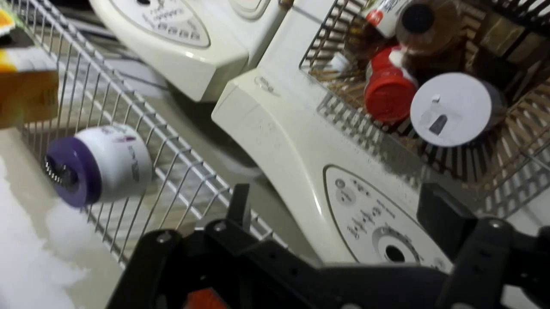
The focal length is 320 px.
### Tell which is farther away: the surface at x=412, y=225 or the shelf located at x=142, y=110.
The surface at x=412, y=225

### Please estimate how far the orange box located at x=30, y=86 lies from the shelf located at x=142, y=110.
19.6 centimetres

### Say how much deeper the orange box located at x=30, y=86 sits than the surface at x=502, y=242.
36.5 centimetres

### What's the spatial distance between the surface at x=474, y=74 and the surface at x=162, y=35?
58.2 centimetres

